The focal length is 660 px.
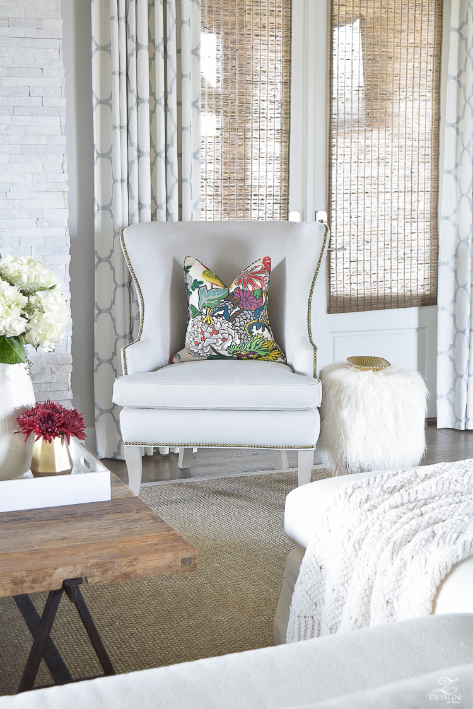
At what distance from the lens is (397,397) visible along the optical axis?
8.04ft

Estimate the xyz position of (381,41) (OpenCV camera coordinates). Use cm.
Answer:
(81, -174, 366)

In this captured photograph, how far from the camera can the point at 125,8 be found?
310 centimetres

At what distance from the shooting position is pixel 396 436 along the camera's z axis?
244 cm

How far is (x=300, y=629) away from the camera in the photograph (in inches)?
51.8

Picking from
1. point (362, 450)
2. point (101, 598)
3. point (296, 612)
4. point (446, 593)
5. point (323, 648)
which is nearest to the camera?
point (323, 648)

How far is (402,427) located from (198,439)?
0.76m

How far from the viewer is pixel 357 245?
3.77 meters

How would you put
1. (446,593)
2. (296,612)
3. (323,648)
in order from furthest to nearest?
(296,612) > (446,593) > (323,648)

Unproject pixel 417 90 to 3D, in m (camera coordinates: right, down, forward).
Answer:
(1.04, -1.52, 3.79)

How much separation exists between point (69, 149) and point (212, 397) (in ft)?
5.10

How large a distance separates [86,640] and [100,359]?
1.79 metres

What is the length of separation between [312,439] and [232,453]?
3.17 ft

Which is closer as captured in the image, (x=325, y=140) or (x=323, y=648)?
(x=323, y=648)

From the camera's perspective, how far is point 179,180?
3.35 m

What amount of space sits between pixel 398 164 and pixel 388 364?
5.38 ft

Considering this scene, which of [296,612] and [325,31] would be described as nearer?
[296,612]

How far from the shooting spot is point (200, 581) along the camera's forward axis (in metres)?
1.94

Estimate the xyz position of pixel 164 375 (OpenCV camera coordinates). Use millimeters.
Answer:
(-269, 79, 2453)

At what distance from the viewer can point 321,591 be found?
1261mm

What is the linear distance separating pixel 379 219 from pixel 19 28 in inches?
82.8

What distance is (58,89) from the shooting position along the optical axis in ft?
9.78

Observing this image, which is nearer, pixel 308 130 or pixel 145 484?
pixel 145 484
